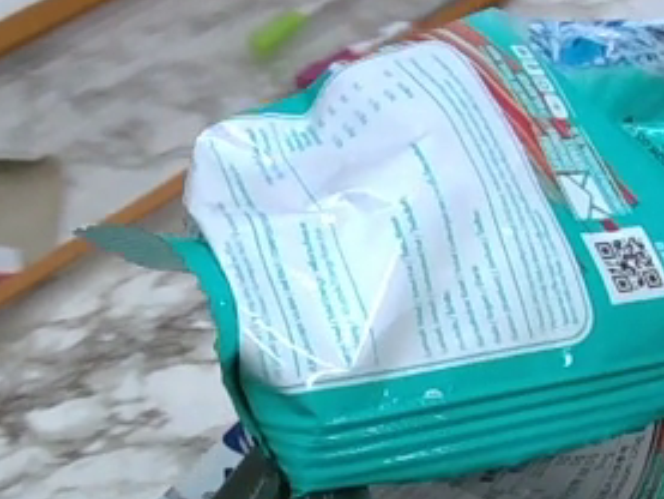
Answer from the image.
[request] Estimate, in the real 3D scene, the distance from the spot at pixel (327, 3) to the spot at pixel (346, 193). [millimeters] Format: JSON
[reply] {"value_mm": 514}
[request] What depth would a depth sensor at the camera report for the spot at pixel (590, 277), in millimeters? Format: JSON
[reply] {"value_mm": 132}
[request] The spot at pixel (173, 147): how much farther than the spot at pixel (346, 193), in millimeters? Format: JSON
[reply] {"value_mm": 433}
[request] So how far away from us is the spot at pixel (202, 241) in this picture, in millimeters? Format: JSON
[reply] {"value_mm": 127}
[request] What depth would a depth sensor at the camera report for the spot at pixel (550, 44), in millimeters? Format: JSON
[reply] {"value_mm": 160}
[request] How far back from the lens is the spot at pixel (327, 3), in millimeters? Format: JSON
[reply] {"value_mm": 624}
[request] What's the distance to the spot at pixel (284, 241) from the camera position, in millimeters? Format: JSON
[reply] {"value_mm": 126}
